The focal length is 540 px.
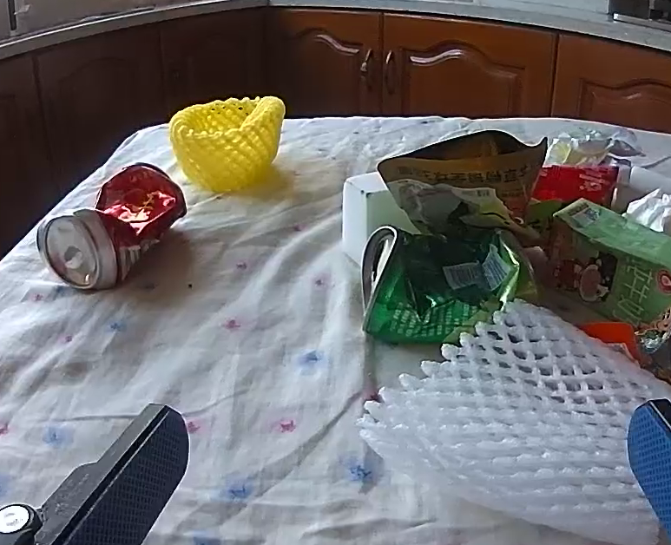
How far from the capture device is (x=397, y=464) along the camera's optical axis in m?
0.166

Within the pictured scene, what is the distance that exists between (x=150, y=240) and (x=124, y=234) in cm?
2.4

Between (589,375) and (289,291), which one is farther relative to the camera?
(289,291)

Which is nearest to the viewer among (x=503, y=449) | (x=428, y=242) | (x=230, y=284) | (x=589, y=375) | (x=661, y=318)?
(x=503, y=449)

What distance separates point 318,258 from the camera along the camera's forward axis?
30.9cm

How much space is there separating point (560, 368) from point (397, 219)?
0.405 ft

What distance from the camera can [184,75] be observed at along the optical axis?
1.260m

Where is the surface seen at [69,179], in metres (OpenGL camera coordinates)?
(-0.641, 0.213, -1.150)

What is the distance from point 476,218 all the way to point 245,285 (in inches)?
5.00

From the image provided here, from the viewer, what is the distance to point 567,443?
0.501ft

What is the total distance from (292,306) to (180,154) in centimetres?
18.9

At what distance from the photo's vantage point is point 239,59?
52.76 inches

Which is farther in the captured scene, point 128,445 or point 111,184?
point 111,184

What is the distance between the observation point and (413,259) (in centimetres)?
24.9

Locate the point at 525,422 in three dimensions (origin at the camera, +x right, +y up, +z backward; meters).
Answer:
(0.061, -0.050, -0.163)

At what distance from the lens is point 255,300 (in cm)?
27.4

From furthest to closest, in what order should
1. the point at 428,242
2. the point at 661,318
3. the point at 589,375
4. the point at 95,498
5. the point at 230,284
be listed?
the point at 230,284 → the point at 428,242 → the point at 661,318 → the point at 589,375 → the point at 95,498

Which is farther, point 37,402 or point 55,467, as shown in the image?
point 37,402

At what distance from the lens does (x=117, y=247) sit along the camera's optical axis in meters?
0.278

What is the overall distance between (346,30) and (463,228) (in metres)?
1.074

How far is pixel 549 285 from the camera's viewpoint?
268mm

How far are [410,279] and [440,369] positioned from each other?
2.33 inches

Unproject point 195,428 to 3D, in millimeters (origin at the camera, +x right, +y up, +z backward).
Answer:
(-56, -61, -201)
